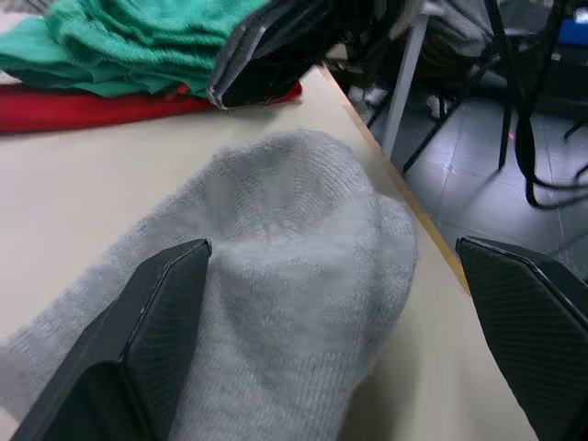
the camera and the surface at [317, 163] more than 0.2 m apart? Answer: No.
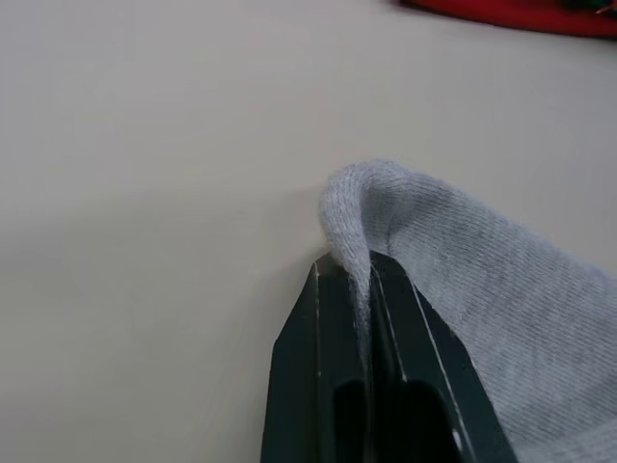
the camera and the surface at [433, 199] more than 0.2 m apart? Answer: No.
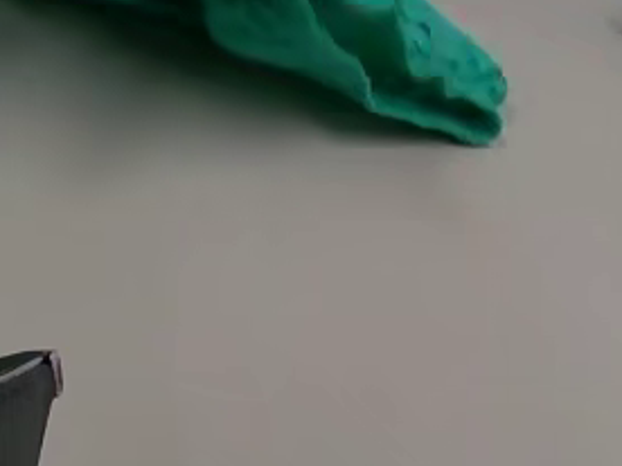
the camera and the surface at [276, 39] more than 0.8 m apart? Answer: No.
